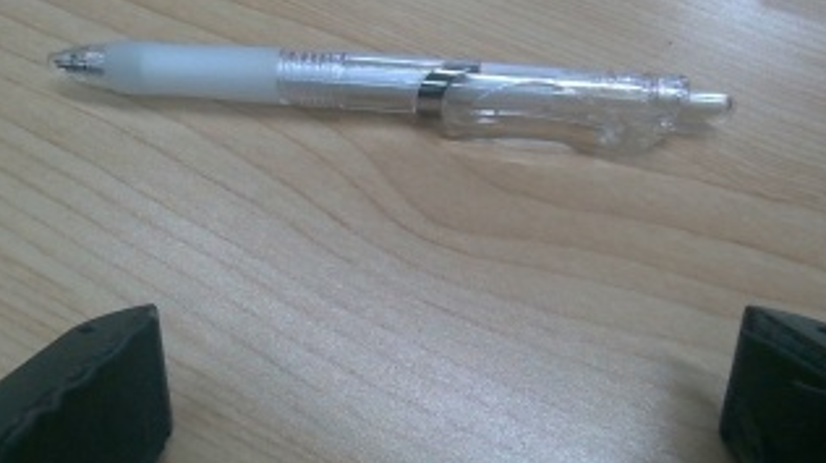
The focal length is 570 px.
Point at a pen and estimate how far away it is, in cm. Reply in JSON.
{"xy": [390, 87], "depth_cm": 12.2}
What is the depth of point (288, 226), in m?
0.116
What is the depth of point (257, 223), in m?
0.116
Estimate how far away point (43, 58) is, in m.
0.137
